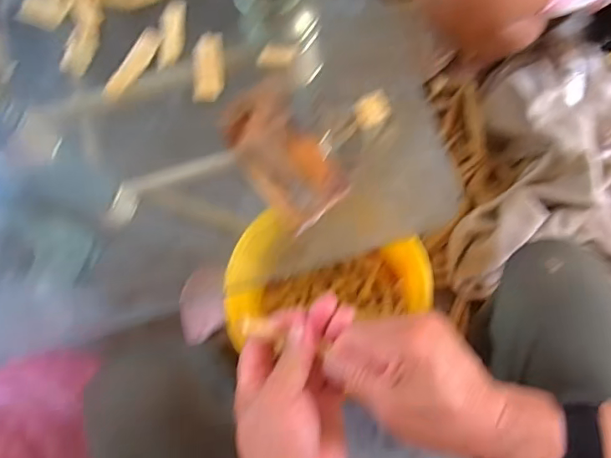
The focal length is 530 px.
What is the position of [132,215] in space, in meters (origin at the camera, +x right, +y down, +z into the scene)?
(-0.271, -0.022, 0.857)

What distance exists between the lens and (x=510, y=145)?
2.853ft

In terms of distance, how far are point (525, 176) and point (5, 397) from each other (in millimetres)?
819

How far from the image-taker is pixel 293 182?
451 mm

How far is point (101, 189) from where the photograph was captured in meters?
0.893

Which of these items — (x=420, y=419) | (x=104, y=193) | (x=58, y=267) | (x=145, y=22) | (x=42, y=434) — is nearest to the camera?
(x=420, y=419)

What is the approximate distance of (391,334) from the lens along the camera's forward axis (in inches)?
12.40

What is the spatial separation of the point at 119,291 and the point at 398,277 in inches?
17.26

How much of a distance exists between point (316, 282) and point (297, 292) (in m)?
0.033

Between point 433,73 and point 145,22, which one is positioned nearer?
point 145,22

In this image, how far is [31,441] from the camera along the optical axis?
2.327 feet

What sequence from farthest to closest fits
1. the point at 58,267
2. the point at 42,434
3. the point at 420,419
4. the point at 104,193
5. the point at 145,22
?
the point at 104,193 > the point at 58,267 > the point at 42,434 > the point at 145,22 > the point at 420,419

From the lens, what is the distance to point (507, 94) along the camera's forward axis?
838mm

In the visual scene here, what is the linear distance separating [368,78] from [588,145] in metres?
0.362

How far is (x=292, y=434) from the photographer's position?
1.052 feet

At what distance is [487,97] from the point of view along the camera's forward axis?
0.854 metres

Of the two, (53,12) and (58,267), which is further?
(58,267)

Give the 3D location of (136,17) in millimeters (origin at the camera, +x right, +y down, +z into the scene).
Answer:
(-169, -214, 545)

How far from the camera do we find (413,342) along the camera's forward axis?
30.7 cm

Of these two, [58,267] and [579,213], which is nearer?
[579,213]

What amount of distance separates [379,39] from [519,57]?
0.246 m

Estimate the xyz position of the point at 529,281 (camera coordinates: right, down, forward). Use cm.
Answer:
(18.5, 4.3, 42.3)

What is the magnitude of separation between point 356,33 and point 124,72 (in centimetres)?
46.4
